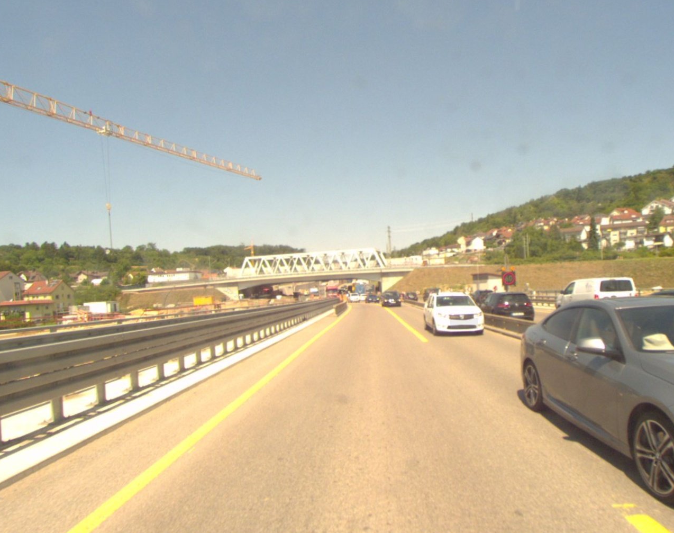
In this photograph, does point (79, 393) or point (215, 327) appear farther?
point (215, 327)

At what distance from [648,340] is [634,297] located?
47.4ft

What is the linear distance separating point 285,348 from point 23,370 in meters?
10.3

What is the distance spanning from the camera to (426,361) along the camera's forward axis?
11.3 metres

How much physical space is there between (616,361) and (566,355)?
51 centimetres

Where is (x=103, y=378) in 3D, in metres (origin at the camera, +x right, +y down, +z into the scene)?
(-3.14, 1.55, 6.74)

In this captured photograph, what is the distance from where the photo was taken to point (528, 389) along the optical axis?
570 cm

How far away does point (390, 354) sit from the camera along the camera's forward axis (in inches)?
502

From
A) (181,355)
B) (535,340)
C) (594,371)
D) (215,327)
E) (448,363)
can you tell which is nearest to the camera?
(594,371)

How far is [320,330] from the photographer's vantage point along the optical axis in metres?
22.1

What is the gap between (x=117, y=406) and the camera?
24.7 ft

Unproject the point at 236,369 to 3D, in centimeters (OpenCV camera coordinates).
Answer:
(-225, 240, 1116)

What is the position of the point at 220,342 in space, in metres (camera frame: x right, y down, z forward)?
(-2.80, 1.91, 12.04)

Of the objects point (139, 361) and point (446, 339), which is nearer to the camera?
point (139, 361)

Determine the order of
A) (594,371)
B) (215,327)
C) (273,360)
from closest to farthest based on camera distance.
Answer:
(594,371)
(215,327)
(273,360)

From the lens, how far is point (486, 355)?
11.8m

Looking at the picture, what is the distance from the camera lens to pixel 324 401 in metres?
7.47

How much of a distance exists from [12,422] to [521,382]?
580cm

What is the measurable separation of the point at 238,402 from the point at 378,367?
391 centimetres

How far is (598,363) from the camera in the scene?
4446 mm

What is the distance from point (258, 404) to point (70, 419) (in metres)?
2.57

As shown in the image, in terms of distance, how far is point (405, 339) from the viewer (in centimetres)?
1650

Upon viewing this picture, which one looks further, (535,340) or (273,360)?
(273,360)
